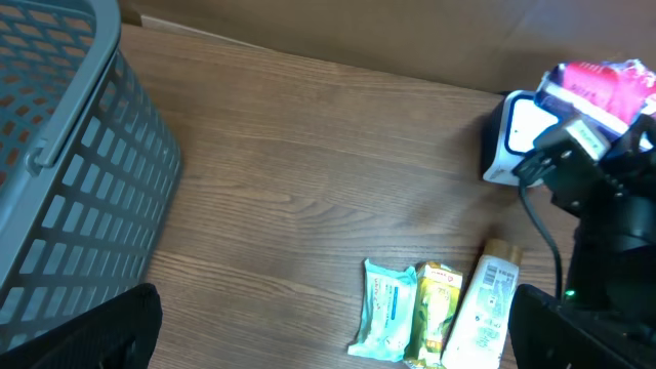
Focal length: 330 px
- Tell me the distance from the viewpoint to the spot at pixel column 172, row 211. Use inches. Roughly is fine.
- about 20 inches
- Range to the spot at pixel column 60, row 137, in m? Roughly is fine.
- about 0.24 metres
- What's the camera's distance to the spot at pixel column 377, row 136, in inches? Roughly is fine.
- about 22 inches
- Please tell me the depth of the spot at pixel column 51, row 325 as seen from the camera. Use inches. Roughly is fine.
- about 11 inches
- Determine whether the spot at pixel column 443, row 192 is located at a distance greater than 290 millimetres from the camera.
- yes
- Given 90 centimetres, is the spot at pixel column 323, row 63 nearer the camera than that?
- yes
